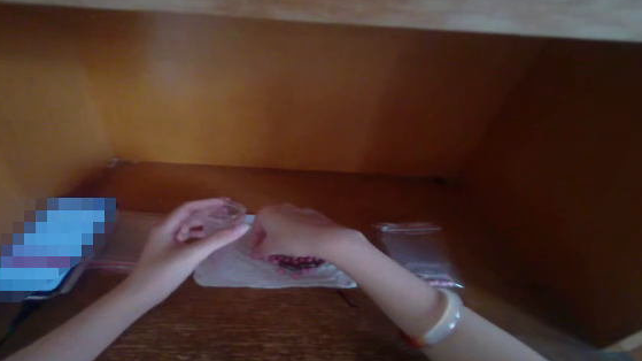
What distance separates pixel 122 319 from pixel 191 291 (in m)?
0.081

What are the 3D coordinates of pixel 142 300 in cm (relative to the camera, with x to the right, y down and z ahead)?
(-14.5, 13.0, 27.0)

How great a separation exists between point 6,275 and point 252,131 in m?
0.370

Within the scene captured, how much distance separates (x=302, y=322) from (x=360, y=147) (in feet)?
1.157

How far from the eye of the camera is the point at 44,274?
0.951 ft

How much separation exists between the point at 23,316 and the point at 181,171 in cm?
34.8

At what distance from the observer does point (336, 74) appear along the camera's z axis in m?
0.486

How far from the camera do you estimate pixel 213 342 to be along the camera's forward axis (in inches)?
11.62

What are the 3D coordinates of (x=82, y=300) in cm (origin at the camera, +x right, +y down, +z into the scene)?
(-21.1, 14.1, 28.8)

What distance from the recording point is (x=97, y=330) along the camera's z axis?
244 millimetres

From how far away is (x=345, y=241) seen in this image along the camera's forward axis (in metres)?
0.309

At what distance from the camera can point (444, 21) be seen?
0.133 meters

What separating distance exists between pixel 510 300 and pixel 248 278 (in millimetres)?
270

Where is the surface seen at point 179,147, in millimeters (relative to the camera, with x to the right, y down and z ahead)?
(-220, -67, 544)

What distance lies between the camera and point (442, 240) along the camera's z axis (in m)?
0.446

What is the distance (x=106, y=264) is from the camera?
1.123 feet

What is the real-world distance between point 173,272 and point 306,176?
36.1 centimetres

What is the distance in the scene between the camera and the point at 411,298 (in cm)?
28.3
